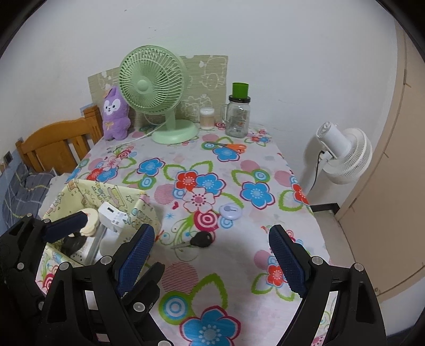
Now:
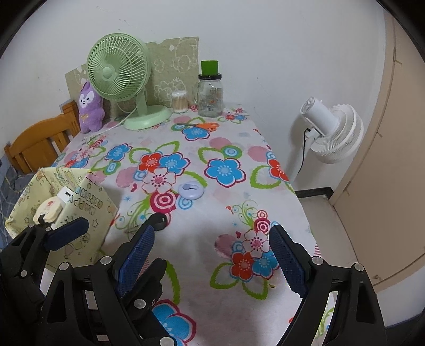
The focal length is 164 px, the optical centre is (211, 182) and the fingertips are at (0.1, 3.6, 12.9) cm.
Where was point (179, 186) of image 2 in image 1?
[220, 207]
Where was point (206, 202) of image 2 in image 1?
[244, 222]
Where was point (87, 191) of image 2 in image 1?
[142, 212]
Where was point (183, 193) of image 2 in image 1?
[224, 214]
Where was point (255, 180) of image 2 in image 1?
[283, 204]
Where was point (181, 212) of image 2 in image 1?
[223, 230]
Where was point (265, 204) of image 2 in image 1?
[292, 225]
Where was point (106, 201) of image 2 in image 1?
[154, 219]
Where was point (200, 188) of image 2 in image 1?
[239, 209]
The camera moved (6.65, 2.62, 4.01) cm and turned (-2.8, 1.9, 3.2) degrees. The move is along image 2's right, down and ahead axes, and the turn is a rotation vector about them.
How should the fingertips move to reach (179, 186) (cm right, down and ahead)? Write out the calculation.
Same point in image 1: (220, 207)
Lens distortion: small
With the camera's turn undone = (220, 207) rotated by (2.8, -1.9, -3.2) degrees = (216, 198)
Disparity in x = 216 - 179 = 37 px
Pixels from centre = 216 - 211 = 5 px
Depth = (focal length * move right - pixels from centre * move ahead) / disparity = (164 * 6.65 - 5 * 4.01) / 37 = (1090.6 - 20.05) / 37 = 1070.55 / 37 = 28.9 cm
Right of the camera = (x - centre x) * depth / focal length = (179 - 211) * 28.9 / 164 = -5.6 cm
Down from the camera = (y - centre y) * depth / focal length = (186 - 182) * 28.9 / 164 = 0.7 cm
From the fingertips = (right, down, depth) - fingertips = (-5.6, 0.7, 28.9) - (0.1, 3.6, 12.9) = (-5.7, -2.9, 16.0) cm
Between the fingers? no
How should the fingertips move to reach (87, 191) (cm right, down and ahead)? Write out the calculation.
Same point in image 1: (142, 212)
Lens distortion: too large to triangulate
Estimated depth: about 18.1 cm
Right of the camera: about -17.2 cm
Down from the camera: about 1.3 cm
From the fingertips = (right, down, depth) - fingertips = (-17.2, 1.3, 18.1) - (0.1, 3.6, 12.9) = (-17.3, -2.3, 5.2) cm
Between the fingers? no
